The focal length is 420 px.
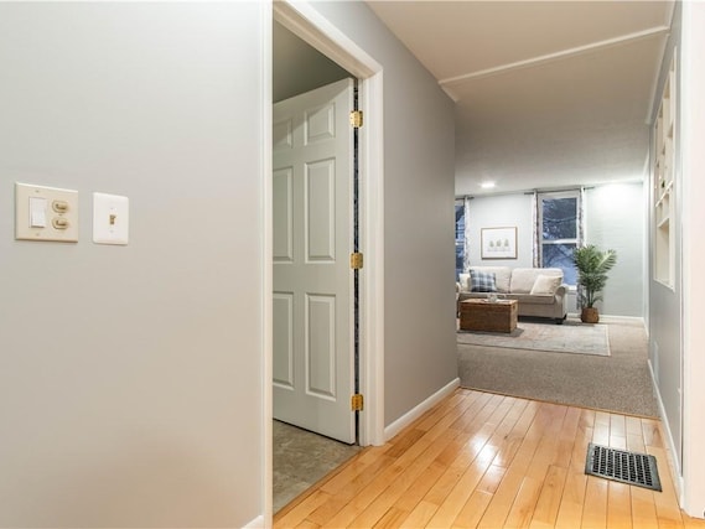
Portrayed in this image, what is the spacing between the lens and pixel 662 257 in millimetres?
2937

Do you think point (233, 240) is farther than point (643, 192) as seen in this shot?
No

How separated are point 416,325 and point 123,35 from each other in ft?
7.03

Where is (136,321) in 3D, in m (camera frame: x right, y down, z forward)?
(-0.57, 0.15, 1.13)

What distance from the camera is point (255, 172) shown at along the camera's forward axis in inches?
58.5

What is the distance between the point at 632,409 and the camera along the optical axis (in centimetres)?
280

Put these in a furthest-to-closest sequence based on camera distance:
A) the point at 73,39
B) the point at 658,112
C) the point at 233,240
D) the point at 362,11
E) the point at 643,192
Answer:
1. the point at 643,192
2. the point at 658,112
3. the point at 362,11
4. the point at 233,240
5. the point at 73,39

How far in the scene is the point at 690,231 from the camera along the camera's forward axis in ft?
5.26

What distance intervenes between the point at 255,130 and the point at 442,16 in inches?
55.8

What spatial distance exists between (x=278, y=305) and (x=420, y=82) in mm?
1713

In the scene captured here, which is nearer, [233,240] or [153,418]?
[153,418]

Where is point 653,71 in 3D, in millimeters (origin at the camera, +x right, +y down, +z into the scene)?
(2074, -1331, 2885)

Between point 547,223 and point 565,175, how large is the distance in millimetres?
1579

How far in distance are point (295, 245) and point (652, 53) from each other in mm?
2538

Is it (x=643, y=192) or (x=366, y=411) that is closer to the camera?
(x=366, y=411)

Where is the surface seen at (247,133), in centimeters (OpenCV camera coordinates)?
(-36, -45, 145)

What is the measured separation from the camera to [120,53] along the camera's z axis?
1.09 metres

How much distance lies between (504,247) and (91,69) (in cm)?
799

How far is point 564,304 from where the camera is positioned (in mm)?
6962

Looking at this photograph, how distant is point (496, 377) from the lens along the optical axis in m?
3.62

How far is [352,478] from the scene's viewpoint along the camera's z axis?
1.93 metres

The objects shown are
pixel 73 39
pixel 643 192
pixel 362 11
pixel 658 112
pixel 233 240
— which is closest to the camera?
pixel 73 39

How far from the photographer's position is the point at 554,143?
4.72 meters
